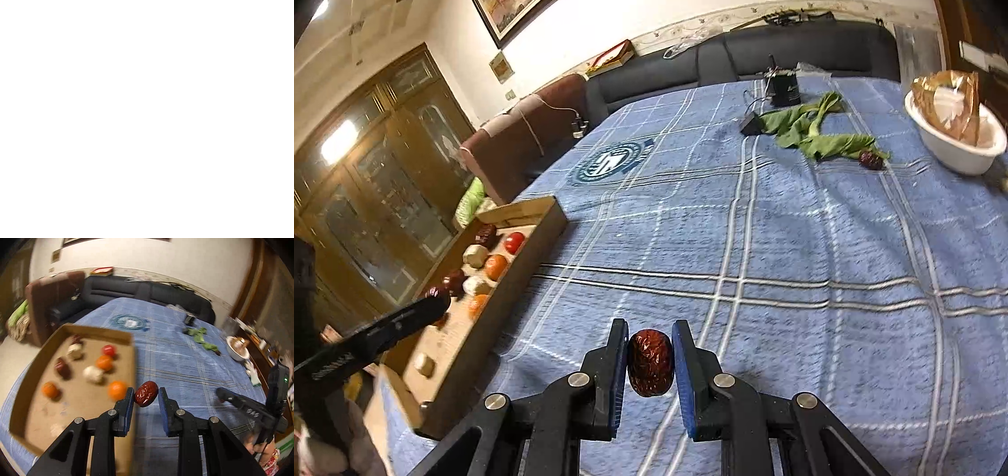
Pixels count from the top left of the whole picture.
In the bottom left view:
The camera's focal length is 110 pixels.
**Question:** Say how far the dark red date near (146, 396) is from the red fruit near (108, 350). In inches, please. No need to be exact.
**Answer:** Approx. 6 in

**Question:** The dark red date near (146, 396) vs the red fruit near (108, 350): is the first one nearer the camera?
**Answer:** Yes

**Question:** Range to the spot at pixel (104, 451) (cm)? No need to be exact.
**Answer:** Approx. 4 cm

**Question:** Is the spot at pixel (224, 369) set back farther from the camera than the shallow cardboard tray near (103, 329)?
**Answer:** Yes

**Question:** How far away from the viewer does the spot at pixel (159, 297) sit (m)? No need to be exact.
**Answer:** Approx. 1.17 m

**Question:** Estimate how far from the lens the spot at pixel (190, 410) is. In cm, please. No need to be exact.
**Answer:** Approx. 21 cm

